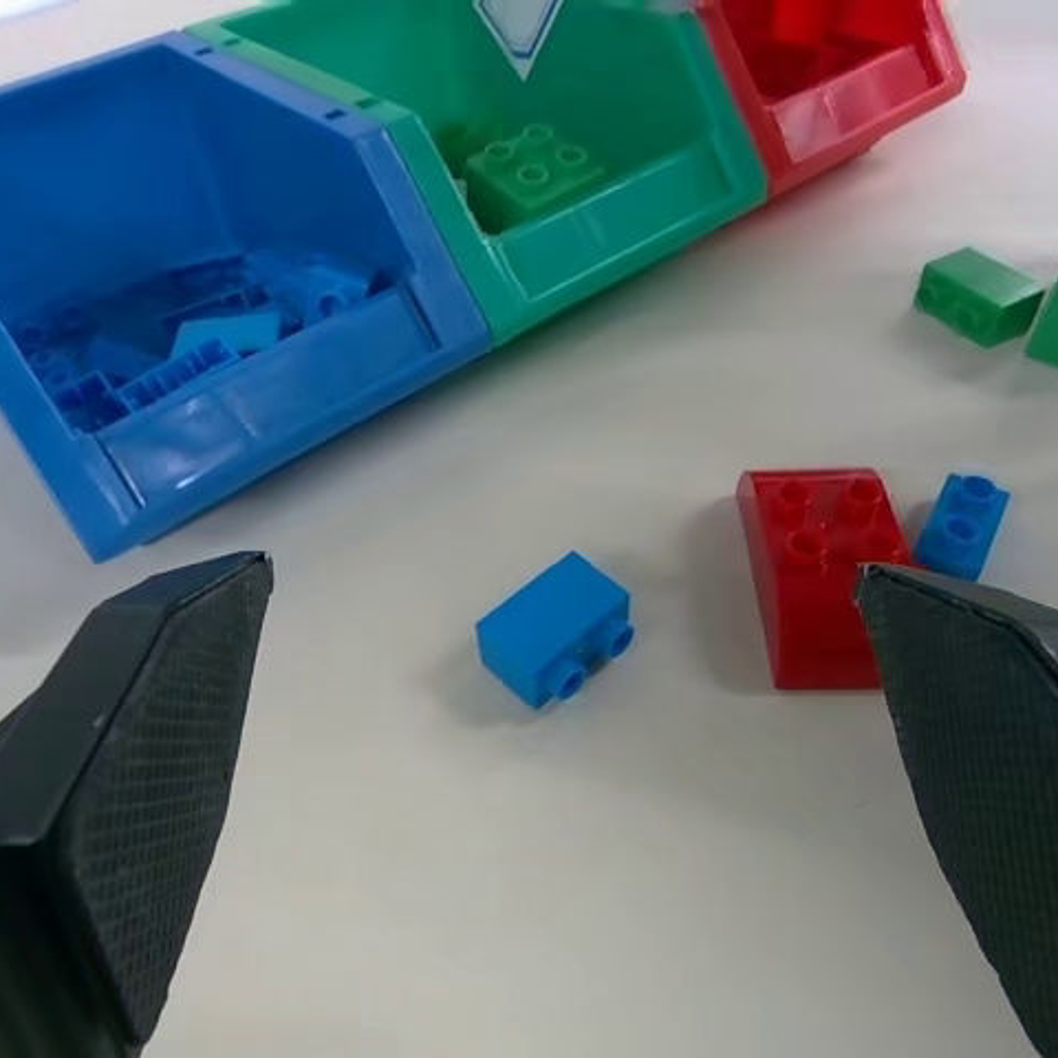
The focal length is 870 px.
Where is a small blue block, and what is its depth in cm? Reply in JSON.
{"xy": [563, 627], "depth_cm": 19.3}
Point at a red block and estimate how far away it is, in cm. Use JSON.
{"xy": [818, 523], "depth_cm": 20.6}
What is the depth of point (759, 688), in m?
0.192
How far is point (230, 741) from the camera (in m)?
0.089
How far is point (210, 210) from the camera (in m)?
0.318
